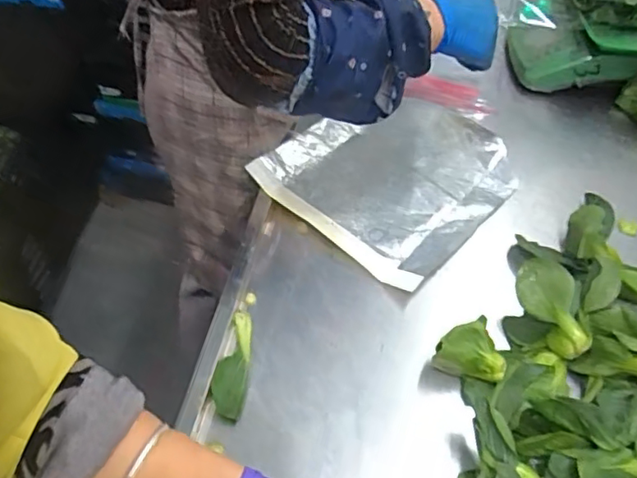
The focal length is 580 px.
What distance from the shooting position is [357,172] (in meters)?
0.808

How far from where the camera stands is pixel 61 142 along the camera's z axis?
164.1 cm

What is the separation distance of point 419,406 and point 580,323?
0.617 ft

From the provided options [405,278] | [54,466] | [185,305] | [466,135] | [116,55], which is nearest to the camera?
[54,466]

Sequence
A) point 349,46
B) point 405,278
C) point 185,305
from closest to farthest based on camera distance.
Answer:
point 349,46
point 405,278
point 185,305

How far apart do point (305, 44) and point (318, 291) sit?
11.13 inches

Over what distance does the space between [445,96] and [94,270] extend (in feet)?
3.470

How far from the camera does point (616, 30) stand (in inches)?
35.55

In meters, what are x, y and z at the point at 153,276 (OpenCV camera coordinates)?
(-0.451, 0.102, 1.588)

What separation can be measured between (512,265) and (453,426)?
22.2 cm

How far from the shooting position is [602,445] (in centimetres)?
53.6

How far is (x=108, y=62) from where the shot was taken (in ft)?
4.710

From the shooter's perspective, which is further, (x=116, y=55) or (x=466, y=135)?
(x=116, y=55)

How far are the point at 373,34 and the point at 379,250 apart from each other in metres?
0.266

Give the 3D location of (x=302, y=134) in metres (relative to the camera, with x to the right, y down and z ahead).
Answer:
(-0.022, -0.146, 0.812)

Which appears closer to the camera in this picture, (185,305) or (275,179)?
(275,179)

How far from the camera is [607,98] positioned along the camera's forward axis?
3.053 ft

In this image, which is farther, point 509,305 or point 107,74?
point 107,74

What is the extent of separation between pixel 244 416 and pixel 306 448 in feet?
0.226

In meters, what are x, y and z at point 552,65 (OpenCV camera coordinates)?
(0.372, -0.275, 0.923)

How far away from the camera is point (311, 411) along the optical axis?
58.6cm

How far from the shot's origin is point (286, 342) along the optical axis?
2.075ft

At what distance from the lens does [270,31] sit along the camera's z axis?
1.646ft
